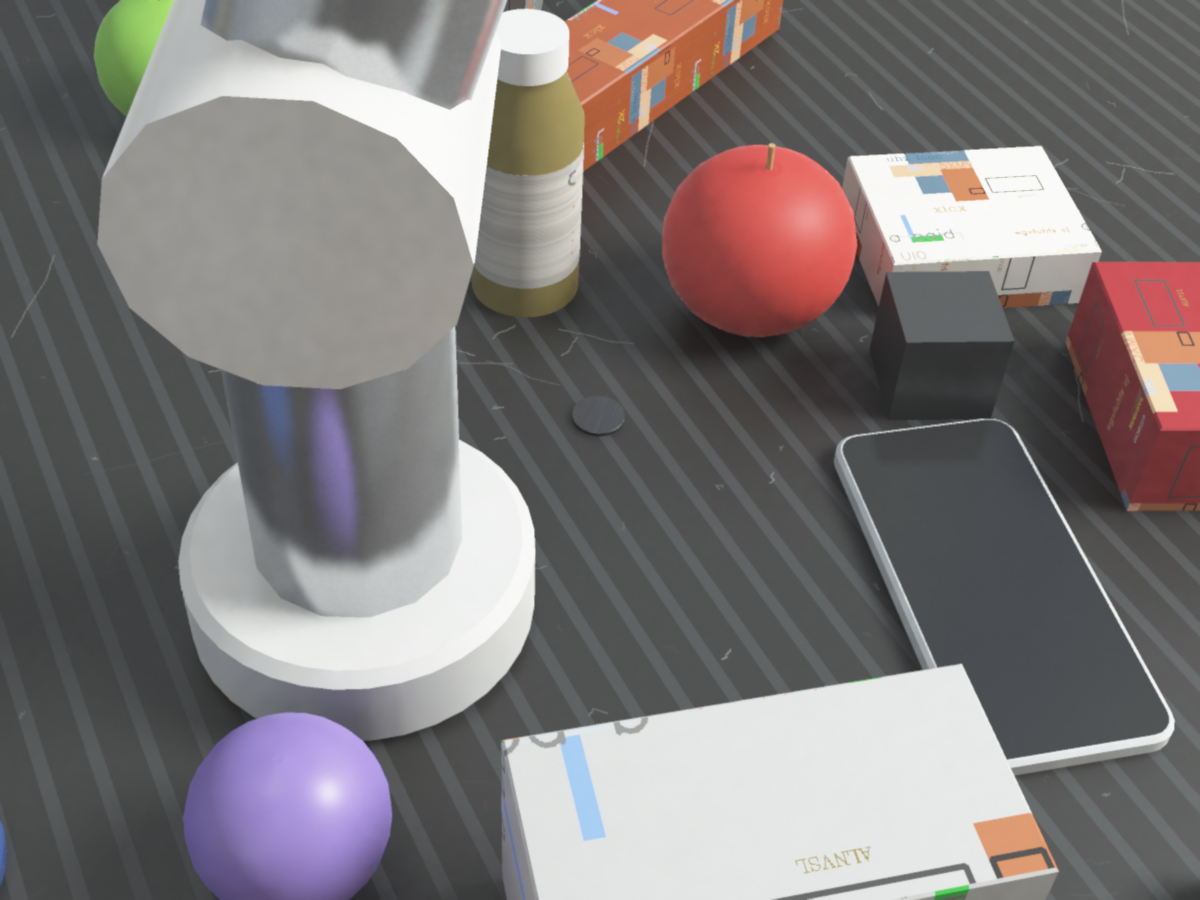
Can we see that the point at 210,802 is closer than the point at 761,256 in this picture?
Yes

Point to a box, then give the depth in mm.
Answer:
(971, 221), 645 mm

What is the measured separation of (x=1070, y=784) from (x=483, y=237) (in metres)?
0.29

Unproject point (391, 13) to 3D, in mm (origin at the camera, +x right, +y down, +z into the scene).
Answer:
(-44, -92, 337)

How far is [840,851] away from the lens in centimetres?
39.4

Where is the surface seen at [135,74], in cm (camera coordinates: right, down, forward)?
(-19.7, -15.9, 67.4)

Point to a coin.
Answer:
(598, 416)

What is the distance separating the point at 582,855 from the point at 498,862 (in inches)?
3.32

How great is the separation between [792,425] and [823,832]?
8.99 inches

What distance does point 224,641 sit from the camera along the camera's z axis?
1.570 ft

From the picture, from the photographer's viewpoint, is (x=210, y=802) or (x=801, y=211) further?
(x=801, y=211)

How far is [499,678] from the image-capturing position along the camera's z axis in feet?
1.67

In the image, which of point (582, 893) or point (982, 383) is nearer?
point (582, 893)

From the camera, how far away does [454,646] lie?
1.572ft

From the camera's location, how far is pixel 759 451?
0.59 meters

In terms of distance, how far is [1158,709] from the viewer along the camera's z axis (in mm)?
505

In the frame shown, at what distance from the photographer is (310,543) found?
460 millimetres

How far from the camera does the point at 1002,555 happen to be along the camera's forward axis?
547 mm

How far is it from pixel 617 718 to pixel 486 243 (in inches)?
8.10
